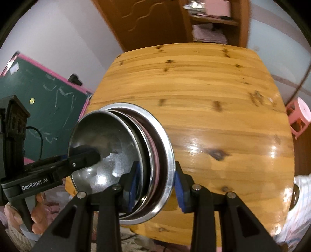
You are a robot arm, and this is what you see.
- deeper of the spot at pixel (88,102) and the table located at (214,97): spot at pixel (88,102)
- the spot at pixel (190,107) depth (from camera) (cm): 27
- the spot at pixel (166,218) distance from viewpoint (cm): 19
